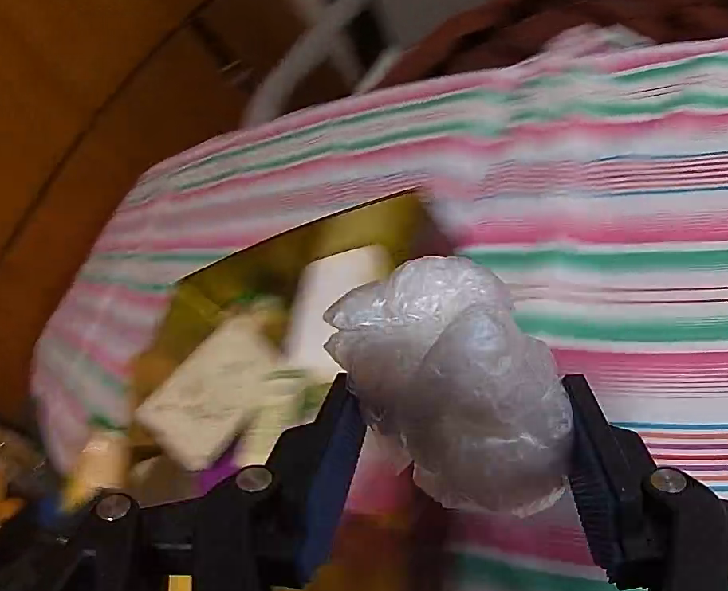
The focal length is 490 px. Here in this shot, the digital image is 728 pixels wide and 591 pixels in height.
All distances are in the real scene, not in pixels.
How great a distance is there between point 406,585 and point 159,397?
180 mm

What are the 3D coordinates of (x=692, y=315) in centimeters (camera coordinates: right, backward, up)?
(16.6, -21.1, -1.3)

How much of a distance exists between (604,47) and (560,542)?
0.403m

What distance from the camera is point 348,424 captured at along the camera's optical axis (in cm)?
10.9

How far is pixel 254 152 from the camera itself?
640 mm

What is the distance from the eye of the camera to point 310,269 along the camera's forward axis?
0.371 metres

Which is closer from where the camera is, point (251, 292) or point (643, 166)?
point (643, 166)

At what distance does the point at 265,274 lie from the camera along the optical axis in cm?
40.9

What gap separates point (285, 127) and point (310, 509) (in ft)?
2.014

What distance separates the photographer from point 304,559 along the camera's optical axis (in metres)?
0.071

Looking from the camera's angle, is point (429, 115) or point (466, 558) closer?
point (466, 558)

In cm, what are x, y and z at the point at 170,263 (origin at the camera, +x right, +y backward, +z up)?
(-25.7, -61.1, 3.8)

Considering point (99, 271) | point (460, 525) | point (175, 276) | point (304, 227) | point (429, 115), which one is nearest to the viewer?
point (460, 525)

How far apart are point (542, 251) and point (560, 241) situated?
1.2 cm

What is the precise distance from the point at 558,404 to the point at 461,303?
32mm

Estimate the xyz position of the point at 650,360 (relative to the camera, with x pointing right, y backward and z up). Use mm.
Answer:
(141, -214, -35)

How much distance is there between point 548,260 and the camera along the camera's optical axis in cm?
27.0

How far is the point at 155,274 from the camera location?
2.043 feet

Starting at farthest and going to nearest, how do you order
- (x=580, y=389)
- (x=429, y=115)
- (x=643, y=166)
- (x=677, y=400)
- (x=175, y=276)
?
(x=175, y=276), (x=429, y=115), (x=643, y=166), (x=677, y=400), (x=580, y=389)

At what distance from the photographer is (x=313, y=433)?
0.099 m

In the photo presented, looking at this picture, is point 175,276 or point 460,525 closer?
point 460,525

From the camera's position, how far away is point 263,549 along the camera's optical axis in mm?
71

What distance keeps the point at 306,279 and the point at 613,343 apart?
0.730ft
